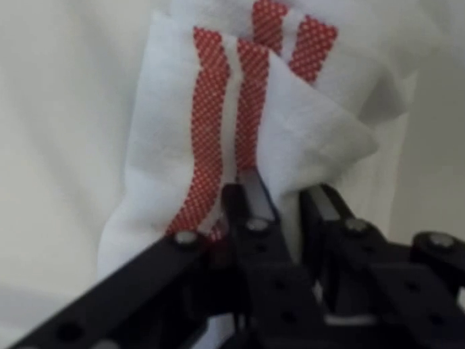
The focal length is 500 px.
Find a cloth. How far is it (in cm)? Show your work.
Location: (162, 130)
Edge pixels: (140, 73), (346, 169)
Apparent size = √((346 - 140)² + (169 - 73)²) = 227 px
Physical size ≈ 7.2 cm
Depth = focal length · physical size / apparent size = 500 · 7.2 / 227 = 15.9 cm
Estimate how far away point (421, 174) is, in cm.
18.0
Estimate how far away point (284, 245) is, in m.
0.12
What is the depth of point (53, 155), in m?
0.20
